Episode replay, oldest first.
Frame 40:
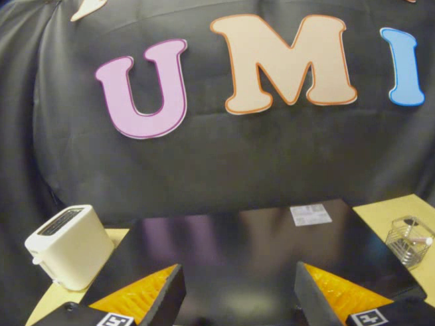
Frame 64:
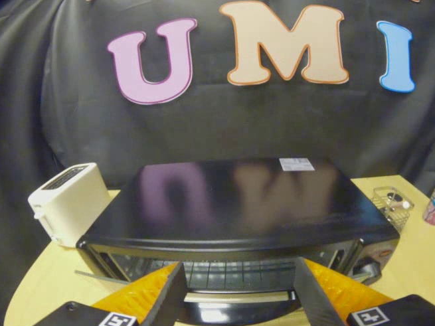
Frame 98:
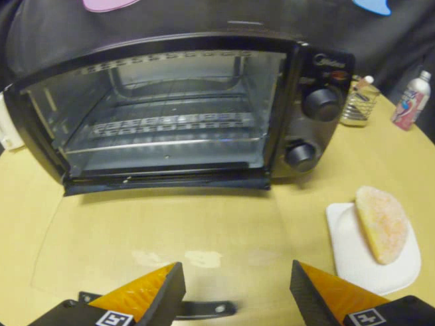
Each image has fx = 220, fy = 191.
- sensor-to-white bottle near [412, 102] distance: 33.2 centimetres
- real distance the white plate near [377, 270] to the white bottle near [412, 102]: 44.3 centimetres
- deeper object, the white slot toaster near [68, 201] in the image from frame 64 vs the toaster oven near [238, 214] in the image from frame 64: The white slot toaster
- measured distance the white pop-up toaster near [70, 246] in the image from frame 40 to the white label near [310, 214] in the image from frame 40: 47.8 centimetres
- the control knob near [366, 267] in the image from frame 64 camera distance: 15.5 centimetres
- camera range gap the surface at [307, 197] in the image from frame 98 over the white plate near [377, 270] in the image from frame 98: 9.5 centimetres
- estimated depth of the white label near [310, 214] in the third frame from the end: 26.0 centimetres
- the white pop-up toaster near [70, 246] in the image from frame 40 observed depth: 36.3 centimetres
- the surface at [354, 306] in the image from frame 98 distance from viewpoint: 6.3 centimetres
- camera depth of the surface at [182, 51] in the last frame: 14.2 centimetres
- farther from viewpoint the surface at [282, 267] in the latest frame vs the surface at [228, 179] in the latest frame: The surface at [228, 179] in the latest frame
